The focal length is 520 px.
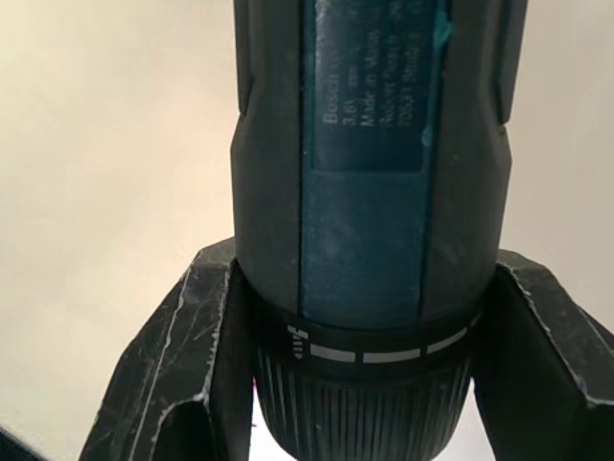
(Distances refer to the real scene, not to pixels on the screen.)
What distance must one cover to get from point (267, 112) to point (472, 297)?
0.121ft

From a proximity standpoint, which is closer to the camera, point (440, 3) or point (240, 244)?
point (440, 3)

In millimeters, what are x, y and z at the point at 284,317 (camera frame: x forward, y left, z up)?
(72, 3, -12)

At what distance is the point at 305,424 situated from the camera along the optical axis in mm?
82

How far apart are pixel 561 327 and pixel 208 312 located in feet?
0.15

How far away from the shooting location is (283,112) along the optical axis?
0.198 feet

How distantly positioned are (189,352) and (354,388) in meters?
0.03

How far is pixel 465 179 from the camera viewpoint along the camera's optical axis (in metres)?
0.06

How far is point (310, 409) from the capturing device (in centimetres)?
8.0

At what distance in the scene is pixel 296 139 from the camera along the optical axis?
6.1 cm

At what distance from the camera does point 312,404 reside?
0.258 feet

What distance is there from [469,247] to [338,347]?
22 millimetres

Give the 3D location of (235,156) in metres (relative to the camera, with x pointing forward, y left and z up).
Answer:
(0.069, 0.010, 0.010)

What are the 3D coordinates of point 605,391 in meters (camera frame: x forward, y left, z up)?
(0.059, -0.034, -0.018)

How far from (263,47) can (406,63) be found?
17 mm

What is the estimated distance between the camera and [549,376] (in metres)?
0.06

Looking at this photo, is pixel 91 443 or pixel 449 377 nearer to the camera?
pixel 91 443

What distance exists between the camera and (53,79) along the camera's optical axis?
152 mm

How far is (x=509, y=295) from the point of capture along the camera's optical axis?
7.3cm

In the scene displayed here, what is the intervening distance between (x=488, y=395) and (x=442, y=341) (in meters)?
0.02
